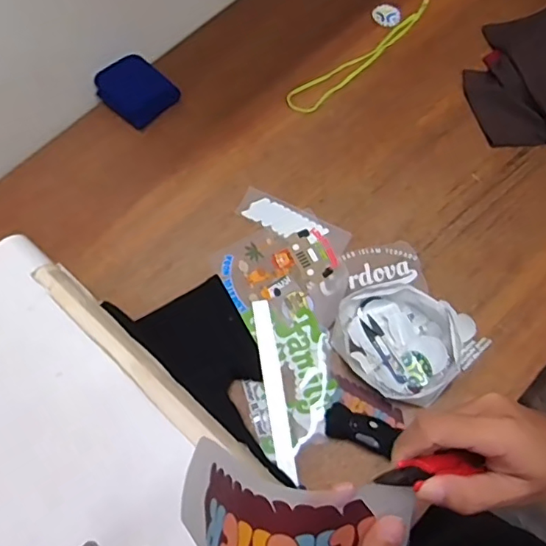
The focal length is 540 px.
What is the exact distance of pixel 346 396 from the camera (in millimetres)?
804

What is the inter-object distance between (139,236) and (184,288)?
5.03 inches

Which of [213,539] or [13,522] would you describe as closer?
[213,539]

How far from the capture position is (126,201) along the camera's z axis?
3.216 feet

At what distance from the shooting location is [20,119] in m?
1.013

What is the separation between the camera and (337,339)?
824 mm

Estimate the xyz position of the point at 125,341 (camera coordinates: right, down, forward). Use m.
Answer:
(-0.186, 0.088, 0.698)

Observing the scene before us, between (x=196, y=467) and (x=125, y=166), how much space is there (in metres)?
0.744

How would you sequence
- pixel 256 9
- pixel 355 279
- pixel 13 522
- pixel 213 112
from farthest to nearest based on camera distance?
pixel 256 9
pixel 213 112
pixel 355 279
pixel 13 522

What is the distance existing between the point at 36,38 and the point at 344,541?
0.955m

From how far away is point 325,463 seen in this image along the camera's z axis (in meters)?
0.772

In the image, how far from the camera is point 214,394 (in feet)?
2.685

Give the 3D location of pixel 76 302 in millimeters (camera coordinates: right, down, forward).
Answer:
(-250, 40, 716)

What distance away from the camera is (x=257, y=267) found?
90.7 cm

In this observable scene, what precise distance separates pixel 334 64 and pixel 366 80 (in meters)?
0.084

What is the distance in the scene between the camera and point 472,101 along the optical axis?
3.363ft

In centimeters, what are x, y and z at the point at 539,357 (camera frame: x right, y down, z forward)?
(42.6, 13.6, 81.4)

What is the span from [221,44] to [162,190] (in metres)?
0.326

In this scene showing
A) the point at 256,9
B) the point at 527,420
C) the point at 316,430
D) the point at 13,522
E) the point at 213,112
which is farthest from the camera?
the point at 256,9

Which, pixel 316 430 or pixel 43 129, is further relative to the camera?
pixel 43 129

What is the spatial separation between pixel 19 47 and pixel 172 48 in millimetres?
263

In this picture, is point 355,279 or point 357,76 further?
point 357,76

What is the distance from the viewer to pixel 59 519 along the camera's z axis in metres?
0.605
